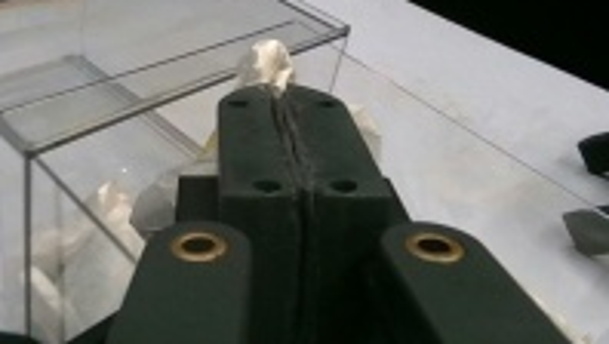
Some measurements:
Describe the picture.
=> A dark gripper with brass-ringed holes is seen close up over a white surface, with a transparent box and some crumpled whitish material beyond it.
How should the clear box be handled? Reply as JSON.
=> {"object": "clear box", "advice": "Grip it gently and avoid squeezing or scratching its transparent walls."}
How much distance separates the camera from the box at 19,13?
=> 14.1 in
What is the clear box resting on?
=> The clear box is resting on a white surface.
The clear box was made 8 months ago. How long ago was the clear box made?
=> The clear box was made 8 months ago.
